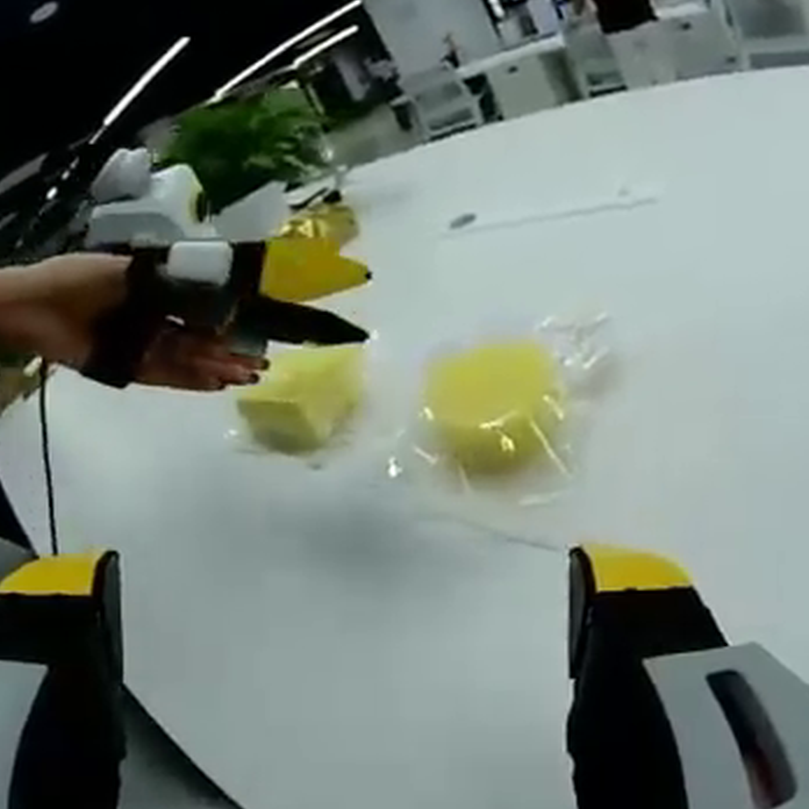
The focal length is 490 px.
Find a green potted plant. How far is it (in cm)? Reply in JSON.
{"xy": [235, 152], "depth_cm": 80.9}
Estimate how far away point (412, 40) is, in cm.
475.8
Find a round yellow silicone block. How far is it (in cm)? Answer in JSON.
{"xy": [496, 405], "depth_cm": 25.4}
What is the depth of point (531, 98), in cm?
268.7
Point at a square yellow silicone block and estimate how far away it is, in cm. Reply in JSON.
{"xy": [298, 398], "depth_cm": 35.4}
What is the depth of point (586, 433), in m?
0.250
